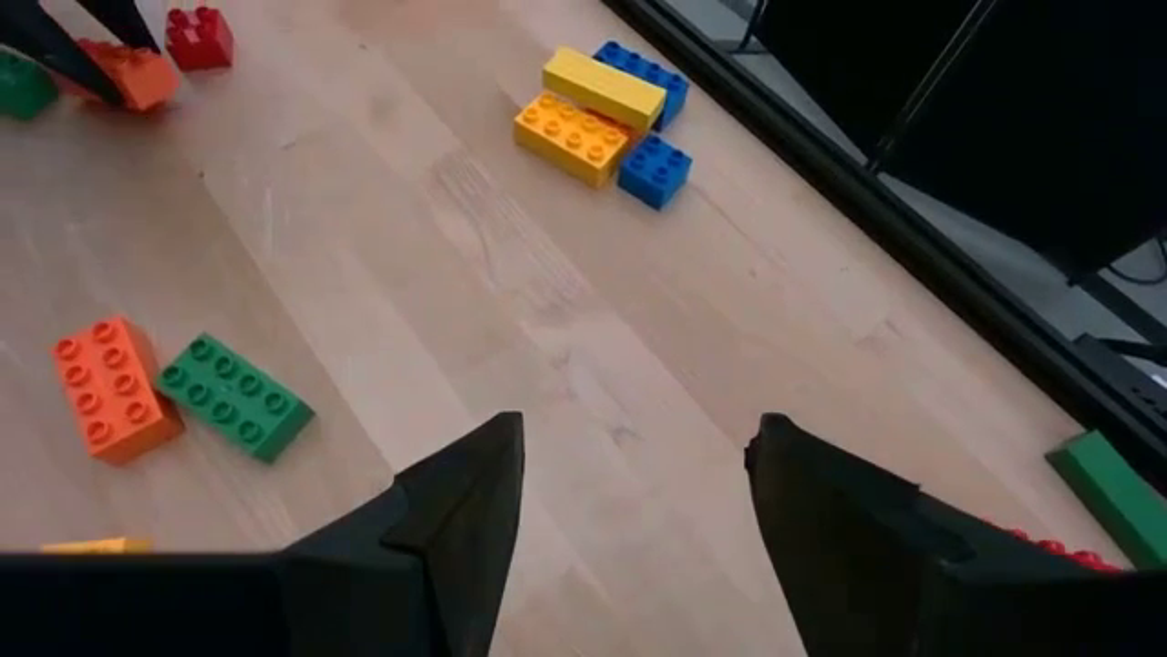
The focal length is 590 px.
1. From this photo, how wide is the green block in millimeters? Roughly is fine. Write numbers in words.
thirty-one millimetres
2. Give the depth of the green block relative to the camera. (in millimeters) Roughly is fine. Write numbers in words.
two hundred seventy-three millimetres
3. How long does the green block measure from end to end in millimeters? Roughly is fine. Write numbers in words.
sixty-seven millimetres
